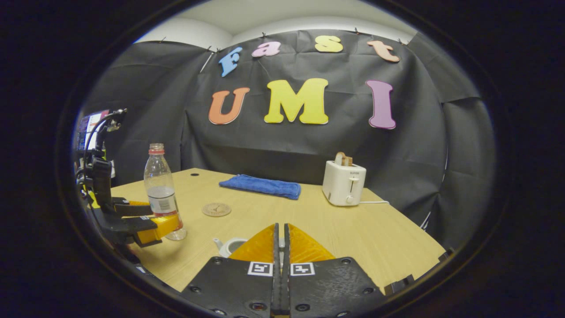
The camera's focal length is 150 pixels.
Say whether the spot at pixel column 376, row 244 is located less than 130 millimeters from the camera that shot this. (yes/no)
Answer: no
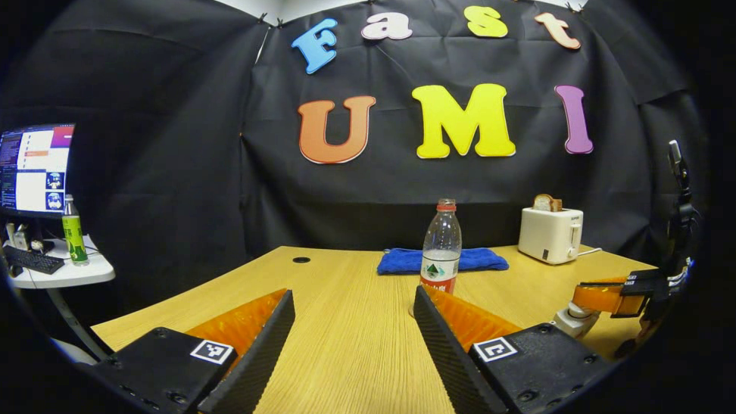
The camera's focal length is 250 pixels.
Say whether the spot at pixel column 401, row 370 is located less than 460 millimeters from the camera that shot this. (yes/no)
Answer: yes
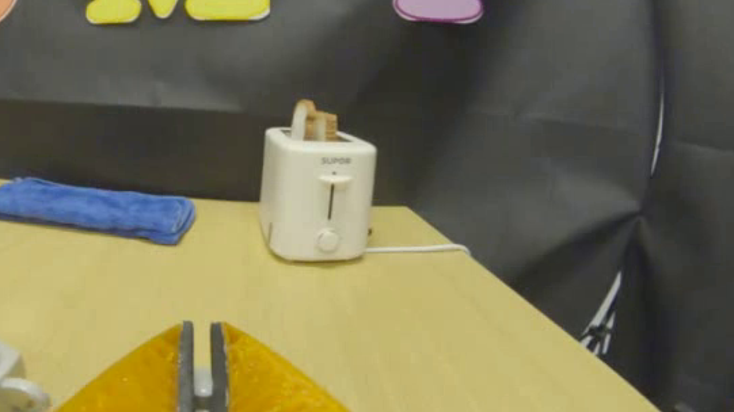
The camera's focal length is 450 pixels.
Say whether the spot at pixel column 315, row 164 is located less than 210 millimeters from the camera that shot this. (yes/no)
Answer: no
